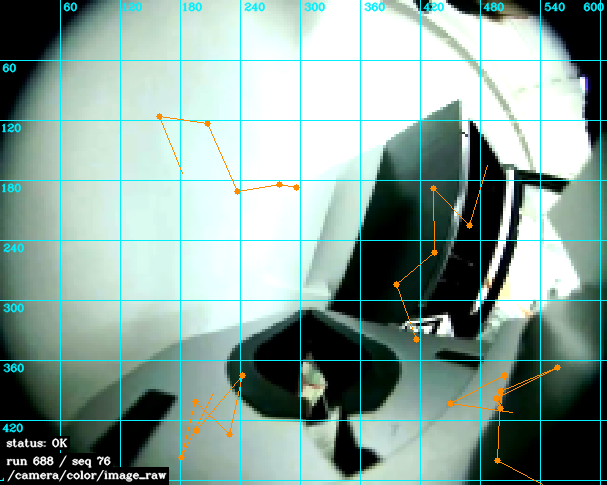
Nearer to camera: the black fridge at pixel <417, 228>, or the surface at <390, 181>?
The black fridge at pixel <417, 228>.
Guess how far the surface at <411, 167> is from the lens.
0.338m.
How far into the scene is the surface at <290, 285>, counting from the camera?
0.499m.
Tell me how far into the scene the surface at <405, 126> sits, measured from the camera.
0.473m.
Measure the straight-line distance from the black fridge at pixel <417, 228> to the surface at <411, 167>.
0.197m.
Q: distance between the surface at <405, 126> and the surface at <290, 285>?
0.857m.
